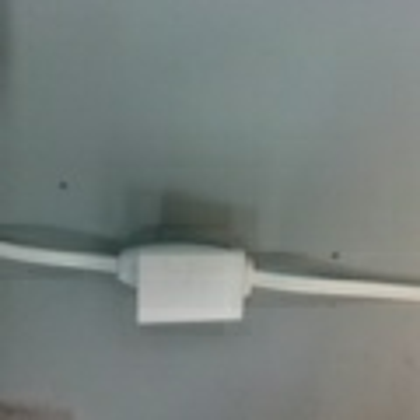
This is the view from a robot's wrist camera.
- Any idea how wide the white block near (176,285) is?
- Approx. 30 mm.
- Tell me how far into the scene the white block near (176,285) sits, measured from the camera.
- Approx. 213 mm.
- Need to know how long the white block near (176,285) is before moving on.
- Approx. 42 mm.
